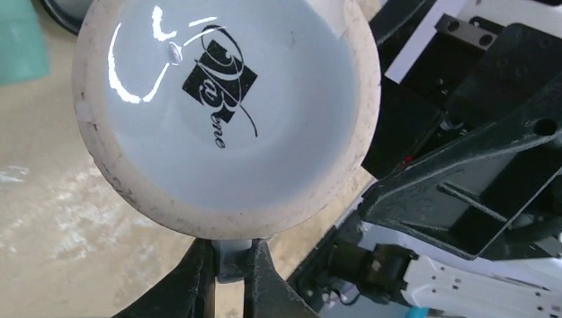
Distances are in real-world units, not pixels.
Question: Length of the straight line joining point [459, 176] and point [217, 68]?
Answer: 120 millimetres

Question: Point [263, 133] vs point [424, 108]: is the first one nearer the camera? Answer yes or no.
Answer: Yes

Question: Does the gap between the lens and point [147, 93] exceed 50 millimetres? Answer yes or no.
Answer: Yes

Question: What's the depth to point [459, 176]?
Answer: 162 millimetres

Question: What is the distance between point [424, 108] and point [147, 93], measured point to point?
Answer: 169 millimetres

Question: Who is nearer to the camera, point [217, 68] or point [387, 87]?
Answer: Point [217, 68]

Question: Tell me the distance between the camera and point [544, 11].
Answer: 205 millimetres

